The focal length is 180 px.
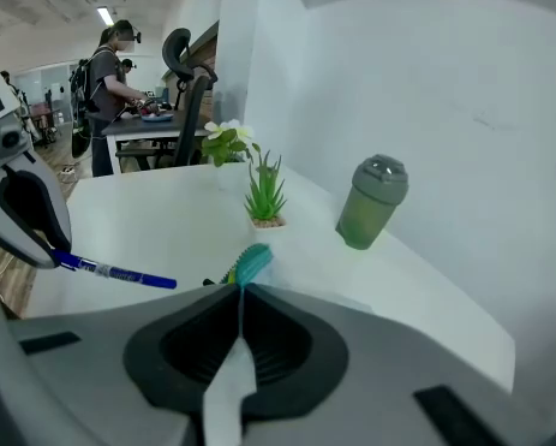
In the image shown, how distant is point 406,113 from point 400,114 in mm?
15

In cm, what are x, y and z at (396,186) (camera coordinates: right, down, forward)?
(17.1, -4.6, 23.9)

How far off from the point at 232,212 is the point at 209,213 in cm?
4.3

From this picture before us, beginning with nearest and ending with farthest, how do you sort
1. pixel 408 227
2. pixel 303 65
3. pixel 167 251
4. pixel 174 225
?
pixel 167 251 < pixel 174 225 < pixel 408 227 < pixel 303 65

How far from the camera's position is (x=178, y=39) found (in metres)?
0.341

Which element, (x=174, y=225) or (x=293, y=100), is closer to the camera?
(x=174, y=225)

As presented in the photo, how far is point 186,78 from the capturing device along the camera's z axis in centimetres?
46.2

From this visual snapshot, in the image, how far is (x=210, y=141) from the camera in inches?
11.44

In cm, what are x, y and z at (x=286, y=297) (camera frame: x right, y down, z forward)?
(0.5, 4.0, 9.7)

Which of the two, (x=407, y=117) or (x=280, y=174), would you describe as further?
(x=280, y=174)

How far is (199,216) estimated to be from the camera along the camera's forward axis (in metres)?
0.297

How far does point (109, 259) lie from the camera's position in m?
0.182

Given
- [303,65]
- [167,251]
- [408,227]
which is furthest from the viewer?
[303,65]

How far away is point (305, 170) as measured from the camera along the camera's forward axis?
642 millimetres

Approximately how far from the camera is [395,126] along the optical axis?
0.371 m

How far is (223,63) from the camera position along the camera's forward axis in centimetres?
56.0

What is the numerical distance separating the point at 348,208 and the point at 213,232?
0.754 ft

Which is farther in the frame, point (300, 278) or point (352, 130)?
point (352, 130)

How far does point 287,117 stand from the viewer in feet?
2.031

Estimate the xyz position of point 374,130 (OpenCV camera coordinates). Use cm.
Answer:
(25.7, -22.9, 41.6)

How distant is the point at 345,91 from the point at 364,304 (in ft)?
1.708

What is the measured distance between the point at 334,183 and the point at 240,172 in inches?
12.60

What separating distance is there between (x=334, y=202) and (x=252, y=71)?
1.553 ft
